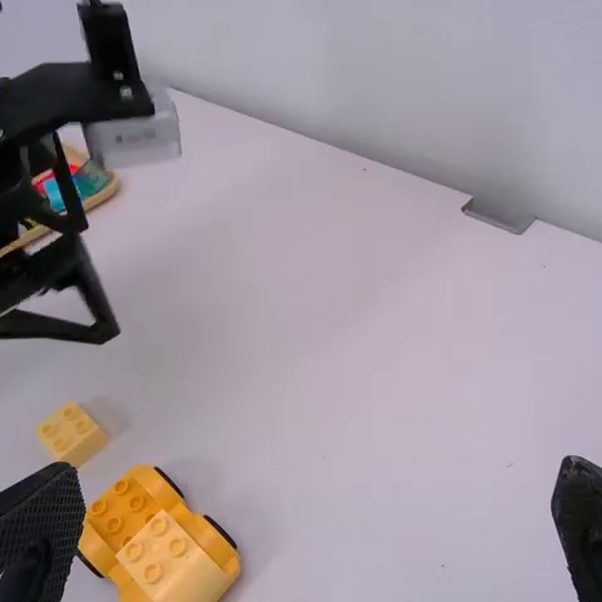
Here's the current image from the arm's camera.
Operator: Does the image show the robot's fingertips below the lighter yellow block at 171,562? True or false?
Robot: False.
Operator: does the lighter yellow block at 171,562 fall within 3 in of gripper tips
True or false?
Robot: False
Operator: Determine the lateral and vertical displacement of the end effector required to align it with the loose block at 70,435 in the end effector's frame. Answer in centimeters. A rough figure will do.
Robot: It's 16 cm left and 15 cm down in the gripper's frame.
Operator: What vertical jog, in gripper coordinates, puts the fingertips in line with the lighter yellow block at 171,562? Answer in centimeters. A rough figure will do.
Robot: Go 15 cm down.
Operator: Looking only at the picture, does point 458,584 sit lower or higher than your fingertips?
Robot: In the picture, point 458,584 appears lower than the fingertips.
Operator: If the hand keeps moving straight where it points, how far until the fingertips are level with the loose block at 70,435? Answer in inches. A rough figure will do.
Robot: 7 in from the fingertips.
